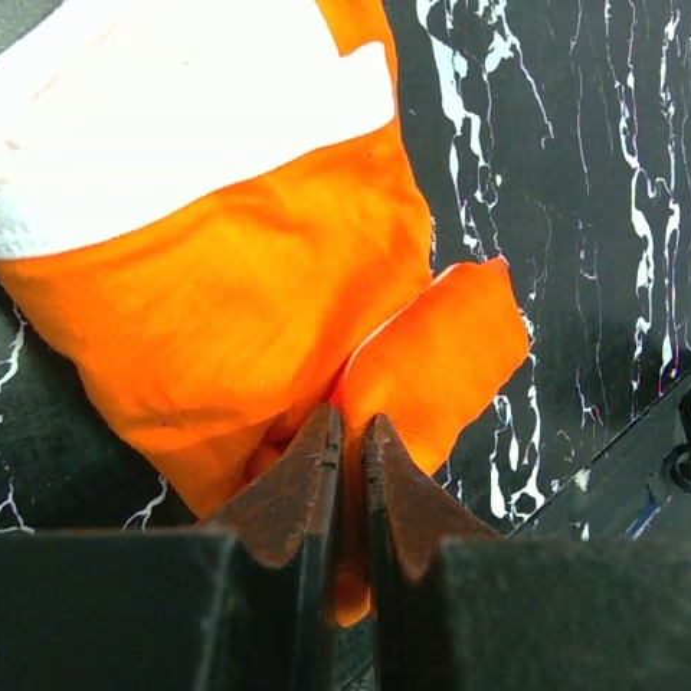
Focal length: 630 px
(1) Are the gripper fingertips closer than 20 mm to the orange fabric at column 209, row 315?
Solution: No
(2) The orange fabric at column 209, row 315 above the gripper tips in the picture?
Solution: Yes
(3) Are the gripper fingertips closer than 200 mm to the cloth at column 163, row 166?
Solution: Yes
